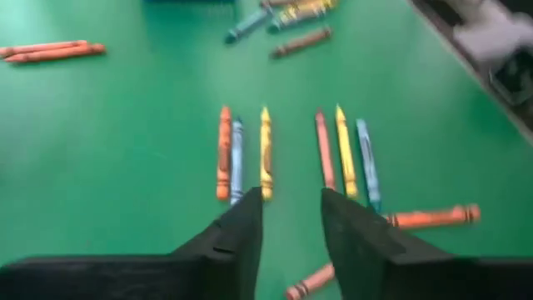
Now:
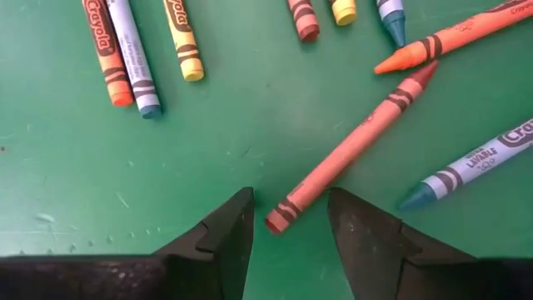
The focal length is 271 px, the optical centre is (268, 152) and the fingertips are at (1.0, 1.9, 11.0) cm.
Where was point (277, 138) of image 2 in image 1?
[302, 244]
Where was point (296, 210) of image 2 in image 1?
[306, 291]
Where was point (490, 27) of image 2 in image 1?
[420, 222]
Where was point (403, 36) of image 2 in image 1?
[379, 211]
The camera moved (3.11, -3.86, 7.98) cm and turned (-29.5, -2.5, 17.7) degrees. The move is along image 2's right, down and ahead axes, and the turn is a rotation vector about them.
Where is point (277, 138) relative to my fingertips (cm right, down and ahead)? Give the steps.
Same point in image 1: (302, 244)
Lens distortion: small
Corrected for the turn = (302, 244) rotated by (29.5, 2.5, -17.7) degrees = (317, 87)
Shift in y = 87 − 138 = -51 px
Pixels from centre = 87 − 152 = -65 px
Depth = (focal length × move down − pixels from centre × move ahead) ÷ shift = (271 × (-3.86) − (-65) × 7.98) ÷ (-51) = (-1046.06 − (-518.7)) ÷ (-51) = -527.36 ÷ (-51) = 10.3 cm
Right of the camera = (x − centre x) × depth ÷ focal length = (277 − 268) × 10.3 ÷ 271 = 0.3 cm
Down from the camera = (y − centre y) × depth ÷ focal length = (138 − 152) × 10.3 ÷ 271 = -0.5 cm
Offset = (right, down, depth) − fingertips = (0.3, -0.5, 10.3) − (1.0, 1.9, 11.0) = (-0.7, -2.4, -0.7) cm
Between the fingers? no
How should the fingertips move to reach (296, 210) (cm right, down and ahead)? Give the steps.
Same point in image 1: (306, 291)
Lens distortion: small
Corrected for the turn = (306, 291) rotated by (29.5, 2.5, -17.7) degrees = (330, 126)
Shift in y = 126 − 210 = -84 px
Pixels from centre = 126 − 152 = -26 px
Depth = (focal length × move down − pixels from centre × move ahead) ÷ shift = (271 × (-3.86) − (-26) × 7.98) ÷ (-84) = (-1046.06 − (-207.48)) ÷ (-84) = -838.58 ÷ (-84) = 10.0 cm
Right of the camera = (x − centre x) × depth ÷ focal length = (296 − 268) × 10.0 ÷ 271 = 1.0 cm
Down from the camera = (y − centre y) × depth ÷ focal length = (210 − 152) × 10.0 ÷ 271 = 2.1 cm
Offset = (right, down, depth) − fingertips = (1.0, 2.1, 10.0) − (1.0, 1.9, 11.0) = (0.0, 0.2, -1.0) cm
Between the fingers? yes
